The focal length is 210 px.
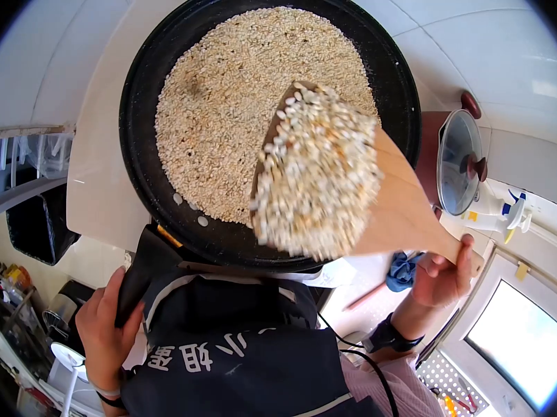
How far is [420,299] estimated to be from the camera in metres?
0.206

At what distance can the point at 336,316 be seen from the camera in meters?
0.525

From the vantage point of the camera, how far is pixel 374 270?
52.4 cm

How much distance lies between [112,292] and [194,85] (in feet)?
0.761

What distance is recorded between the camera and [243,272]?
32.5 cm

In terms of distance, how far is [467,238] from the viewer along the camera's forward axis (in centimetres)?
16.0

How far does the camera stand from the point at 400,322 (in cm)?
24.2

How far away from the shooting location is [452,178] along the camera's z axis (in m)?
0.378

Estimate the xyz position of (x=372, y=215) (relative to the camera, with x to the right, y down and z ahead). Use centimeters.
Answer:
(5.9, 0.4, 12.5)

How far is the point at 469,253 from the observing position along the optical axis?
150 millimetres

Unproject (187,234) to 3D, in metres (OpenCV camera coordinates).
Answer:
(-0.089, 0.025, 0.195)

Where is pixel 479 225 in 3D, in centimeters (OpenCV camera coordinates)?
(56.2, 4.2, 39.7)

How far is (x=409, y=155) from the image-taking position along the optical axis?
231mm
